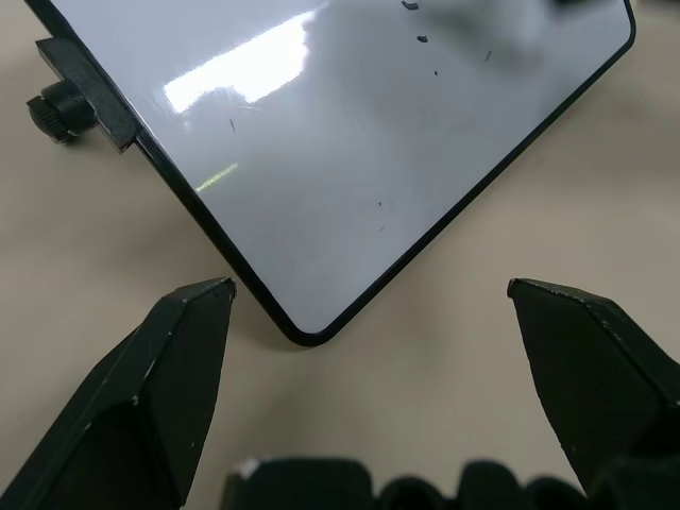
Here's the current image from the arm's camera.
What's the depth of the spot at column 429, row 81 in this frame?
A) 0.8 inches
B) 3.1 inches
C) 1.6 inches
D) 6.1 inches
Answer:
D
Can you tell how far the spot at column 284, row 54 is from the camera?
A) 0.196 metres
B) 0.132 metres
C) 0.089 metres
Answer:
B
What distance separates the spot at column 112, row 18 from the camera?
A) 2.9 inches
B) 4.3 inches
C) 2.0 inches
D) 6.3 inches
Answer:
B
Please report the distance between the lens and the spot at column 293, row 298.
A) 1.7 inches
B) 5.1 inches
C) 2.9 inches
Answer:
B
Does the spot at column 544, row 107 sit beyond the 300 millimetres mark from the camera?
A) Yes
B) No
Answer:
B
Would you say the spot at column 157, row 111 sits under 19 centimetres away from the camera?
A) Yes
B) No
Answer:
A
